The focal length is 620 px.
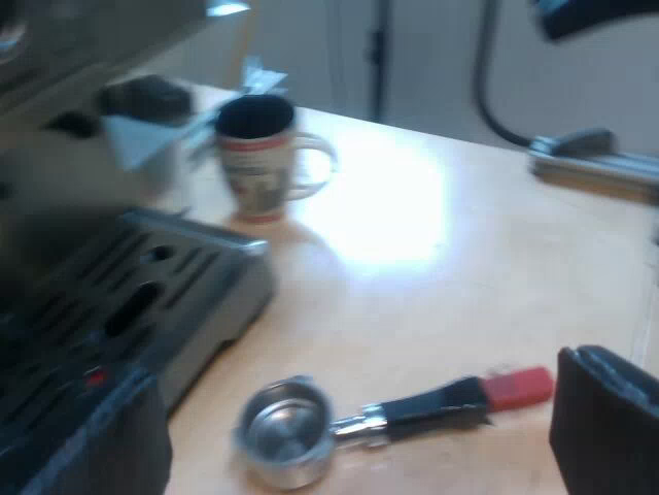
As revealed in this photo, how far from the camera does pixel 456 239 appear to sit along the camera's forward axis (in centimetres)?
55.6

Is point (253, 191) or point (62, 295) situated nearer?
point (62, 295)

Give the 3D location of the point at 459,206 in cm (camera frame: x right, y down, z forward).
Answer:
(11.6, -5.3, 59.3)

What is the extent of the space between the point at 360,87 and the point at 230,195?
1472 millimetres

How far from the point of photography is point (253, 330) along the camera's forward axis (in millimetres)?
479

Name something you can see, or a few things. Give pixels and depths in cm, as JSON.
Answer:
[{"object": "white mug", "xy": [259, 155], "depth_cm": 53.3}, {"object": "loose metal holder", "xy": [283, 428], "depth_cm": 38.9}, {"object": "metal bar", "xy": [597, 171], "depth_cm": 60.3}]

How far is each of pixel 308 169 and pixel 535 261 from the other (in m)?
0.248

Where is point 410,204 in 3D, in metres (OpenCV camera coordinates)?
(0.069, -0.056, 0.597)

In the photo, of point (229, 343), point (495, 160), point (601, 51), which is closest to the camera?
point (229, 343)

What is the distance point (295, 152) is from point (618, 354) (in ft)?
1.016

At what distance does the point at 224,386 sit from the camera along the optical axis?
1.446 feet

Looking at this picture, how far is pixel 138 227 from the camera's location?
0.485 meters

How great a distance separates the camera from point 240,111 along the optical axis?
565 mm

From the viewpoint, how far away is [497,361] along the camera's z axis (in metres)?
0.452

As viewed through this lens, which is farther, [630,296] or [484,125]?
[484,125]

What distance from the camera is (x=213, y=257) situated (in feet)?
1.498

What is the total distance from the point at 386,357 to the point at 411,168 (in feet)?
0.828

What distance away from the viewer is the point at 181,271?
446mm
